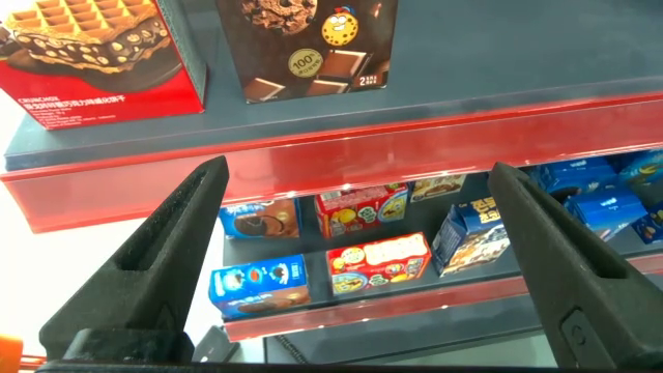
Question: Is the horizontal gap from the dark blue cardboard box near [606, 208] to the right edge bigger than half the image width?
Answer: No.

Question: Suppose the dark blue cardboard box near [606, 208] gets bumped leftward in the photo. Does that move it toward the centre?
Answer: Yes.

